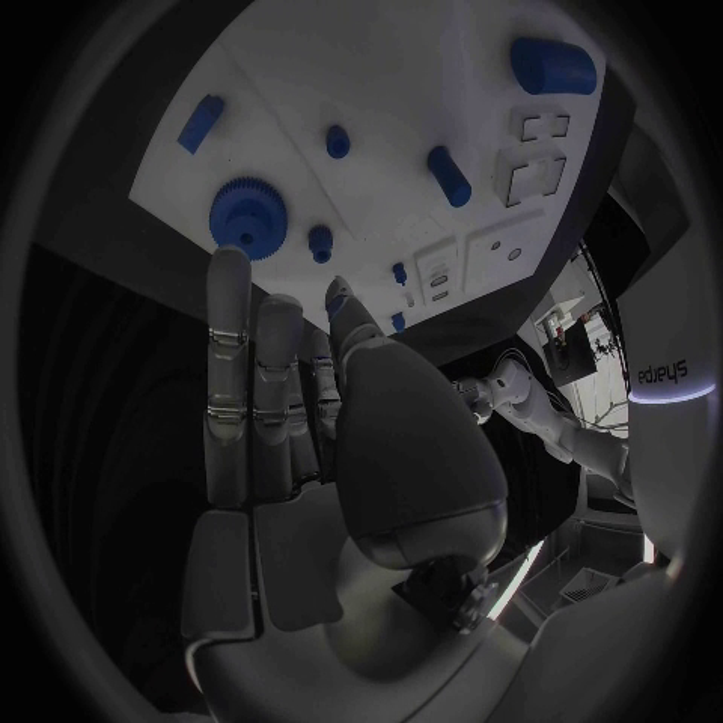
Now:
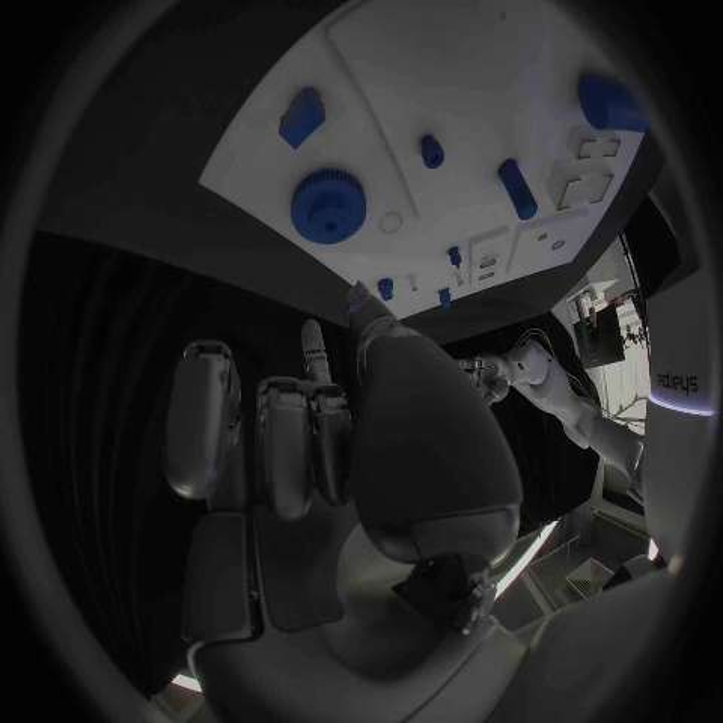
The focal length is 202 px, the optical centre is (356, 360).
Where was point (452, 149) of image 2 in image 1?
[366, 140]
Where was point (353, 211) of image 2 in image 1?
[272, 222]
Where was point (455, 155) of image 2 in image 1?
[372, 148]
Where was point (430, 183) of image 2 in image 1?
[349, 184]
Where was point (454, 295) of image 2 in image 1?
[408, 321]
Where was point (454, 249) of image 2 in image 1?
[398, 266]
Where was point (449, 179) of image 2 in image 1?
[371, 177]
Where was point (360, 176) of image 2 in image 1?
[276, 184]
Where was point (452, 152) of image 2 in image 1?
[366, 144]
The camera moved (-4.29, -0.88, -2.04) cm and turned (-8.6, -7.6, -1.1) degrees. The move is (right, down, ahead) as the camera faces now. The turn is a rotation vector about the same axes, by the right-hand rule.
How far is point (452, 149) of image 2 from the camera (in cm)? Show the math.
In image 1: (366, 140)
Lens distortion: too large to triangulate
Depth ≈ 9.6 cm
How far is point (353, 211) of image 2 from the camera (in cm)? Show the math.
In image 1: (272, 222)
Lens distortion: too large to triangulate
Depth ≈ 14.4 cm
